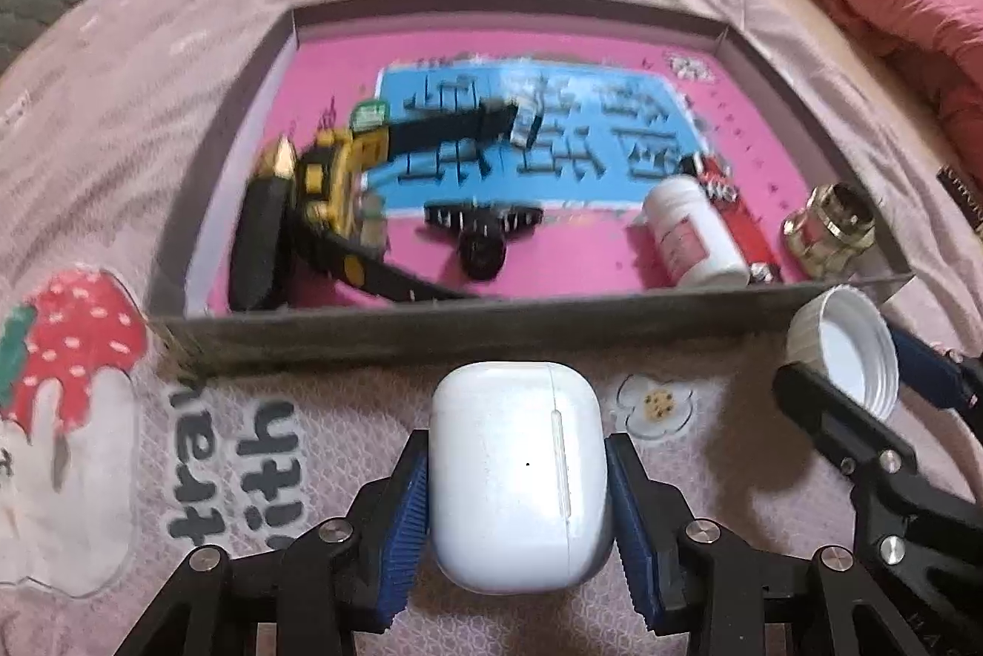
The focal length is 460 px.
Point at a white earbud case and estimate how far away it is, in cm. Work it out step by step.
Location: (518, 470)
Edges: (429, 482), (607, 472)
Size in the image = √((607 - 429)² + (482 - 472)²) = 178 px
Actual size ≈ 4.2 cm
Distance from the camera = focal length · actual size / size in the image = 460 · 4.2 / 178 = 10.9 cm
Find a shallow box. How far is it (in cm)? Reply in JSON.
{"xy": [459, 329], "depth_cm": 13.1}
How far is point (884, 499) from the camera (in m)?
0.086
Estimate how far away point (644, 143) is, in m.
0.209
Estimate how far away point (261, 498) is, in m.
0.122
